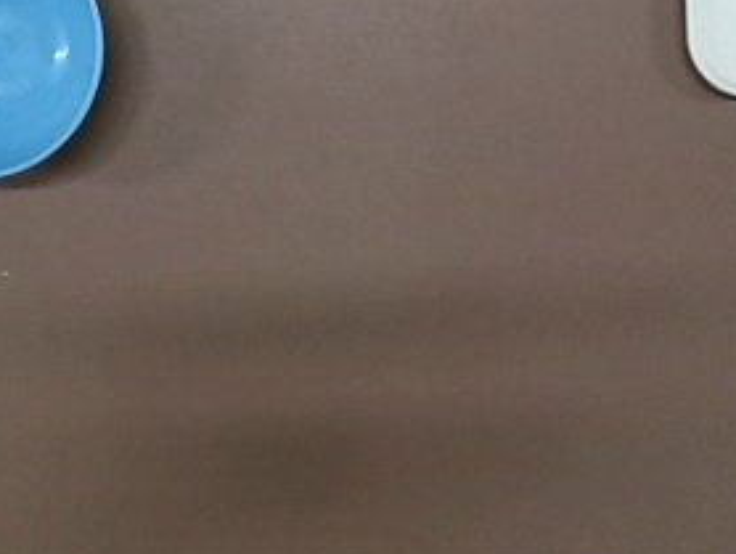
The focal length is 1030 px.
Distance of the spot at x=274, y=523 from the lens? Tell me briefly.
The z-distance from the camera to the spot at x=274, y=523 is 23.2 inches.
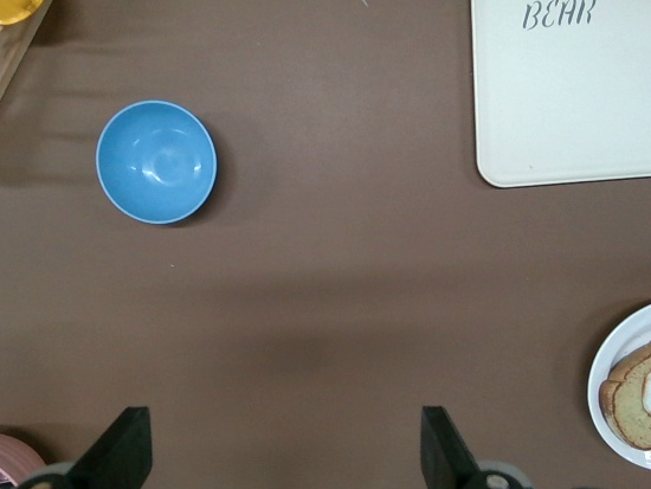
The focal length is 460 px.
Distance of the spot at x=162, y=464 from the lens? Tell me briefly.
The z-distance from the camera to the spot at x=162, y=464 is 23.7 inches.
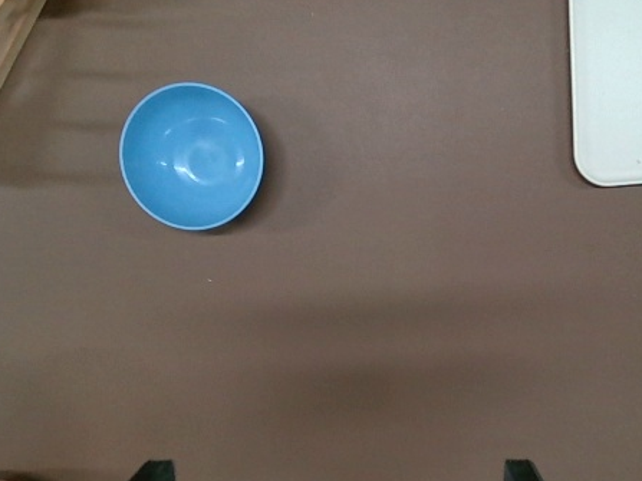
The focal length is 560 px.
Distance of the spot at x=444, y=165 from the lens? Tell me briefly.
The z-distance from the camera to the spot at x=444, y=165 is 21.7 inches.
